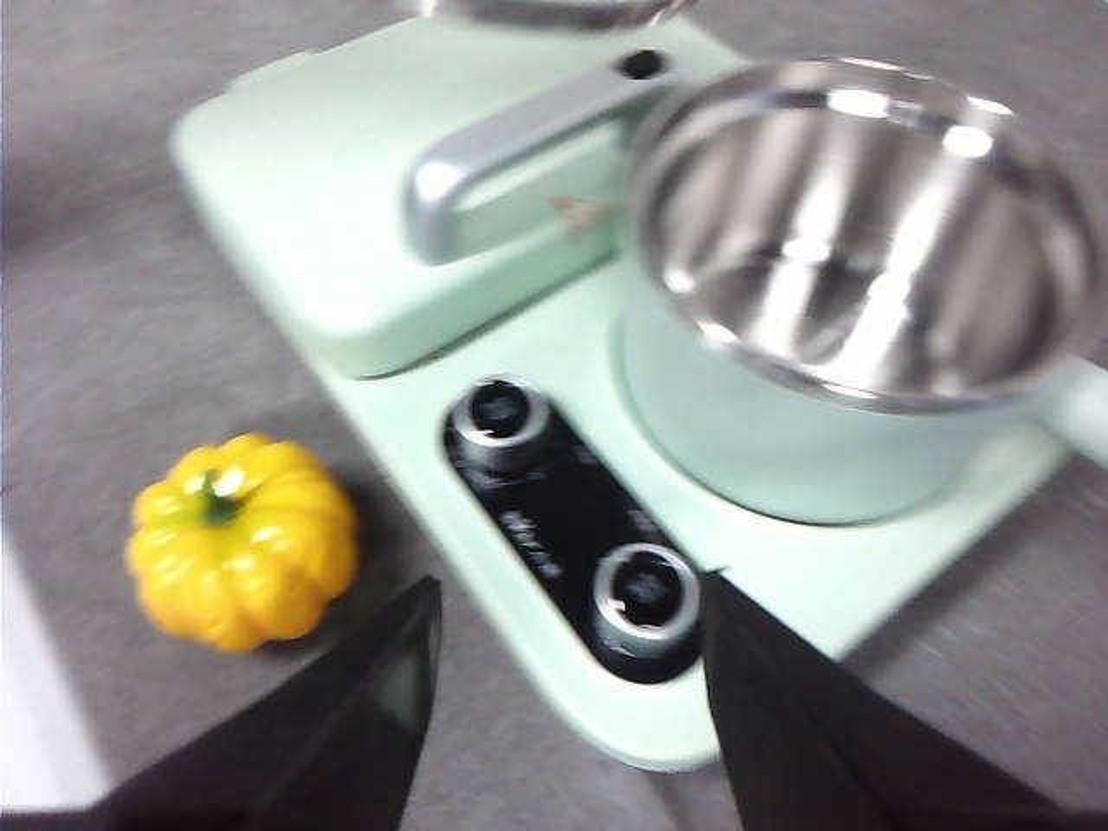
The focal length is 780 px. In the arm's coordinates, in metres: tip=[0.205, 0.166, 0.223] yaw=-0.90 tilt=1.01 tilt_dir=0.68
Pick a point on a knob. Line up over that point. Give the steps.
Knob: at (502, 419)
Where the gripper would land: (570, 827)
Gap right in the image: about -0.027 m
Gap up in the image: about 0.122 m
Image right, in the arm's axes = (cos(yaw), sin(yaw)) = (cos(-0.90), sin(-0.90)) = (0.622, -0.783)
Image up, in the arm's axes = (-sin(yaw), cos(yaw)) = (0.783, 0.622)
Move = gap right * image right + gap up * image up = -0.027 * (0.622, -0.783) + 0.122 * (0.783, 0.622) = (0.079, 0.097) m
Goal = tip + move = (0.205, 0.166) + (0.079, 0.097) = (0.284, 0.263) m
Distance to move = sqrt(0.079^2 + 0.097^2) = 0.125 m
Lined up before the move (within 0.02 m)? 0.125 >= 0.02, so no
